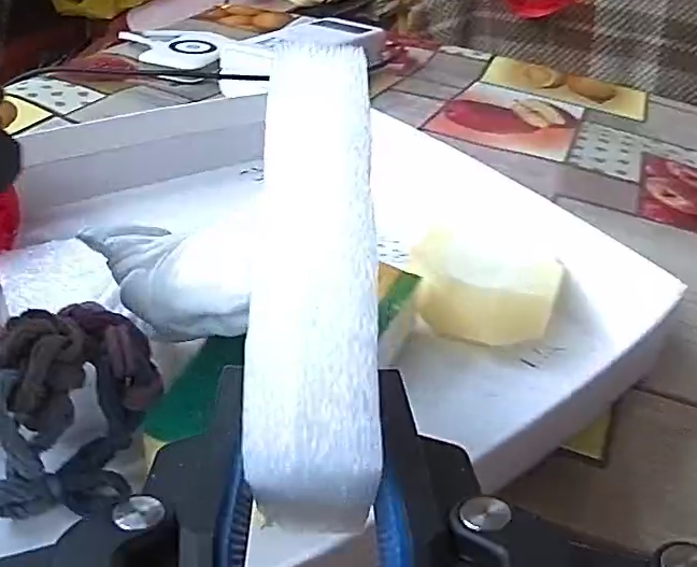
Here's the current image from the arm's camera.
Seen from the camera, the spot at pixel (599, 311) lies at a depth of 26.1 cm.
The spot at pixel (388, 99) lies at roughly 50.3 cm from the camera.
The distance between the lens and the spot at pixel (583, 71) is 71.2 cm.
Between the spot at pixel (22, 279) and the spot at pixel (577, 395), the more distant from the lens is the spot at pixel (22, 279).
From the look of it, the spot at pixel (424, 316) is 25.4 cm from the camera.
